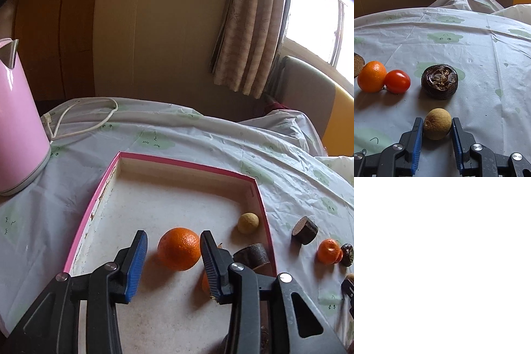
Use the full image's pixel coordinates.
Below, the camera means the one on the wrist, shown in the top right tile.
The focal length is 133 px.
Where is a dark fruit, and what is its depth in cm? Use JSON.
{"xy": [440, 81], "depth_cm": 13.6}
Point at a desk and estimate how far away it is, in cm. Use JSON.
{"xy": [502, 74], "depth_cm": 16.8}
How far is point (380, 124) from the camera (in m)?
0.13
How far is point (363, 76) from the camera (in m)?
0.14
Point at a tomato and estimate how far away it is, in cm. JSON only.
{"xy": [397, 81], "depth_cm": 14.3}
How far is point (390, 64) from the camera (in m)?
0.19
